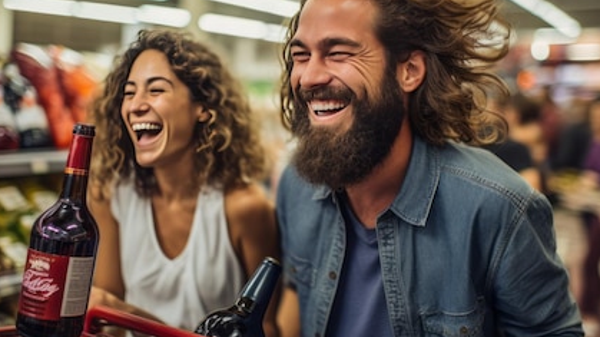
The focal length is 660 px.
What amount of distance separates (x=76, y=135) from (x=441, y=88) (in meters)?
0.87

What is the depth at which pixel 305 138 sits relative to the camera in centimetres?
159

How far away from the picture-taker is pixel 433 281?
5.22 feet

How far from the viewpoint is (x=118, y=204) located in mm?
1981

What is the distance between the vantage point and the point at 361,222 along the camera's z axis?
171 centimetres

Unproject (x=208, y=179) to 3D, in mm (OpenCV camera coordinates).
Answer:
(-271, 34, 1924)

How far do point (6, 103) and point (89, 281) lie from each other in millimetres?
1753

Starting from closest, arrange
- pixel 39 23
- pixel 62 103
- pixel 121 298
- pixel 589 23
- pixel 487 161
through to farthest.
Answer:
pixel 487 161
pixel 121 298
pixel 62 103
pixel 39 23
pixel 589 23

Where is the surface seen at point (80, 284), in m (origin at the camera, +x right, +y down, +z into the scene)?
(-0.47, 0.25, 1.37)

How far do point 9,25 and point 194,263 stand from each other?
9.55 ft

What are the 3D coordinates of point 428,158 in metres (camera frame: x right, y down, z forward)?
(0.32, -0.02, 1.65)

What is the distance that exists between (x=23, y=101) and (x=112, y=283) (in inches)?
50.0

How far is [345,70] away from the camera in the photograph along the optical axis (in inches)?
58.8

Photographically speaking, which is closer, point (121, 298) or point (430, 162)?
point (430, 162)

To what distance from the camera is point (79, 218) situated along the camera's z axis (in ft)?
4.66

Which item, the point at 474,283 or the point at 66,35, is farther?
the point at 66,35

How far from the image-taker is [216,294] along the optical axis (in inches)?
75.1

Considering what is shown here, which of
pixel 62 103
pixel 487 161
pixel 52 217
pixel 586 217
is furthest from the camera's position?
pixel 586 217

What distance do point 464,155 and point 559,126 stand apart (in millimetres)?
9368

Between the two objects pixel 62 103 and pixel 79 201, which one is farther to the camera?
pixel 62 103

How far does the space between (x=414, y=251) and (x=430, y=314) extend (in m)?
0.16

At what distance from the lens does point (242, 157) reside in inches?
77.3

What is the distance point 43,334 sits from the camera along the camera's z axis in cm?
135
